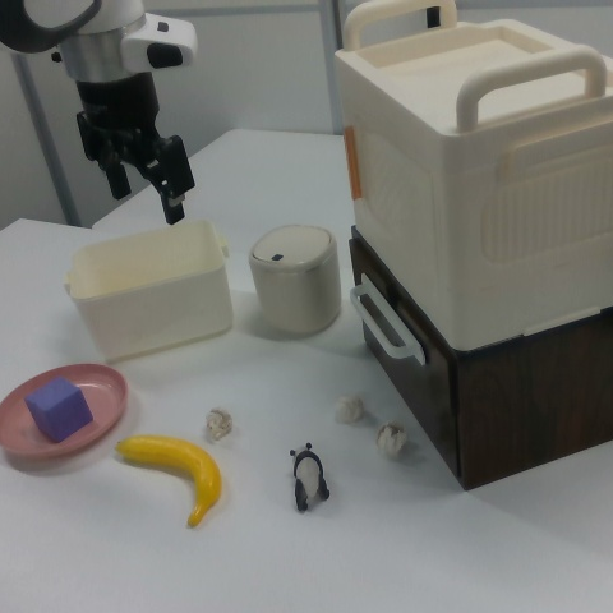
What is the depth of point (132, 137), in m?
0.800
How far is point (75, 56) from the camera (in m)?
0.725
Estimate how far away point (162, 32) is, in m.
0.740
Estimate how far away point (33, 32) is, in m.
0.632
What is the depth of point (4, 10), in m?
0.611
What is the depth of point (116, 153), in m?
0.838
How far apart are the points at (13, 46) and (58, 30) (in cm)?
3.9
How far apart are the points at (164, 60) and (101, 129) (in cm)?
9.9
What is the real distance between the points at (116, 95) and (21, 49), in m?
0.123
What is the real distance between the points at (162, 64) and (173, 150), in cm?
8.5
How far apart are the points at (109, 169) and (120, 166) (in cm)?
1.5
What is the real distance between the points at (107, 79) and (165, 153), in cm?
8.8
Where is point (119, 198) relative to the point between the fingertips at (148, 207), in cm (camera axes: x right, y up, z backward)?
-3.8, 1.3, -1.8
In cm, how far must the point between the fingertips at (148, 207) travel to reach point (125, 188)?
4.5
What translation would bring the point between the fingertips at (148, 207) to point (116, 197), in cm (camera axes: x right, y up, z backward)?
-4.0, 1.4, -1.4
